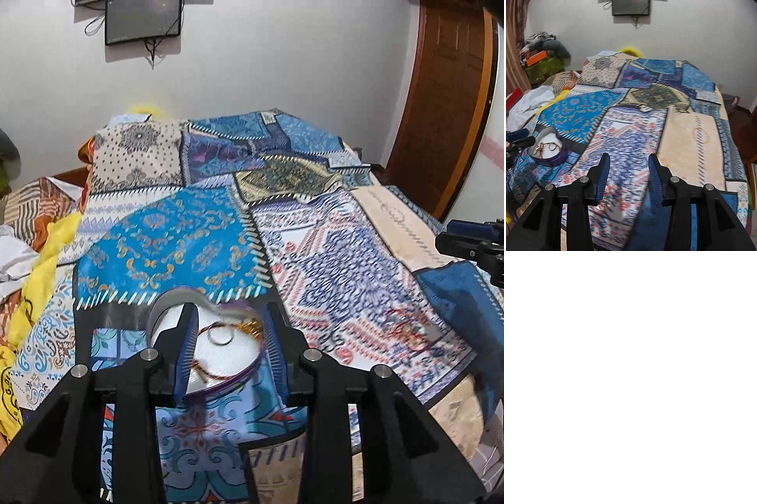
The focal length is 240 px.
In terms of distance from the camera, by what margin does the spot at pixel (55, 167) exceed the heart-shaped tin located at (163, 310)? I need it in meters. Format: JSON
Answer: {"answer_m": 0.854}
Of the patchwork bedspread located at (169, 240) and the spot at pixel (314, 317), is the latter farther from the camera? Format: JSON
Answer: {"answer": false}
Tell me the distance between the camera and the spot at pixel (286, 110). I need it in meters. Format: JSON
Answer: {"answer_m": 1.407}
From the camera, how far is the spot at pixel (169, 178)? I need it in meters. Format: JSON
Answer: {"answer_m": 0.481}
